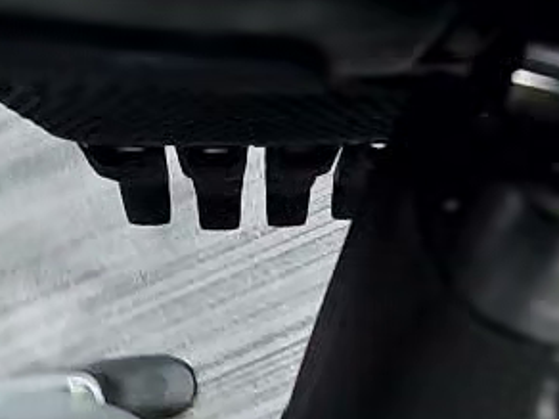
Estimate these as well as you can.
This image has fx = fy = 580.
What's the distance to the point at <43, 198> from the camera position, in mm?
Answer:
Roughly 623 mm from the viewpoint.
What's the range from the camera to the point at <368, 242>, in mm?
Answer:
I'd say 62 mm.
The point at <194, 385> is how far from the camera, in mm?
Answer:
About 563 mm.
